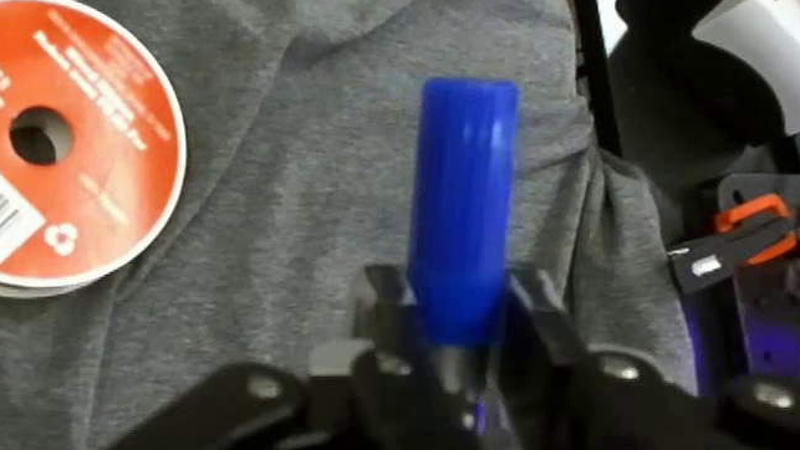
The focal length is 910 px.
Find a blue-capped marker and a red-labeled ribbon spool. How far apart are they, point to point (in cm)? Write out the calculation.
Blue-capped marker: at (464, 190), depth ≈ 16.2 cm
Red-labeled ribbon spool: at (97, 154), depth ≈ 30.6 cm
Gap in the image plane ≈ 9.8 cm
Depth gap = 30.6 − 16.2 = 14.4 cm
Distance = √(gap in the image plane² + depth gap²) = √(9.8² + 14.4²) = 17.4 cm
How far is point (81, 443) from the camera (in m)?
0.303
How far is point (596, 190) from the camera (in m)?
0.416
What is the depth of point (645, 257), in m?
0.394
